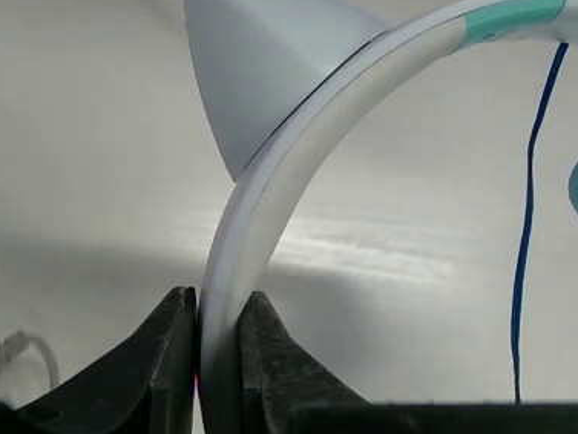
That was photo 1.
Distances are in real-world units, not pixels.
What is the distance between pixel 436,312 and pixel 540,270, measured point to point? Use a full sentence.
Going straight from pixel 436,312 to pixel 540,270 covers 2.7 inches.
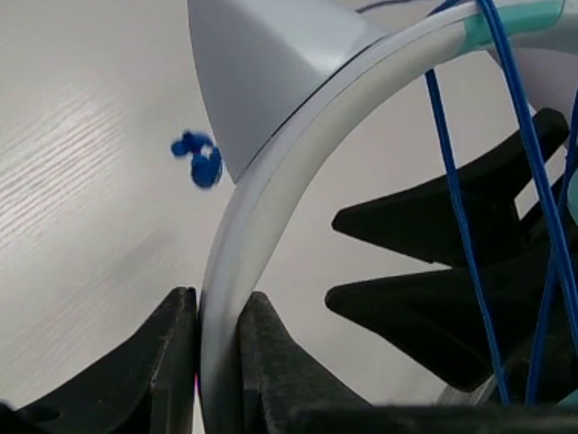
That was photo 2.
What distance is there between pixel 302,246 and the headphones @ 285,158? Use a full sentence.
As the crow flies, pixel 302,246 to the headphones @ 285,158 is 16.0 inches.
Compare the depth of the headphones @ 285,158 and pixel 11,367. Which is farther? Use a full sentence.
Comparing the headphones @ 285,158 with pixel 11,367, the object at greater depth is pixel 11,367.
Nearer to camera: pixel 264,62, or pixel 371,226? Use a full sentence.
Depth-wise, of pixel 264,62 and pixel 371,226, the nearer is pixel 264,62.
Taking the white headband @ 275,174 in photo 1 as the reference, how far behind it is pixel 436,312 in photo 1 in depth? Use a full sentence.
Seen from the camera, pixel 436,312 in photo 1 lies further off than the white headband @ 275,174 in photo 1 by about 7.9 inches.
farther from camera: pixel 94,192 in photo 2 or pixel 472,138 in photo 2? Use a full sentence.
Seen from the camera, of pixel 94,192 in photo 2 and pixel 472,138 in photo 2 the further one is pixel 472,138 in photo 2.
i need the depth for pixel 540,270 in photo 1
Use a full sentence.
In camera coordinates, pixel 540,270 in photo 1 has a depth of 13.6 inches.
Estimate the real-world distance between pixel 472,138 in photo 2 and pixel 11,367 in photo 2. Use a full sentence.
The Euclidean distance from pixel 472,138 in photo 2 to pixel 11,367 in photo 2 measures 20.3 inches.
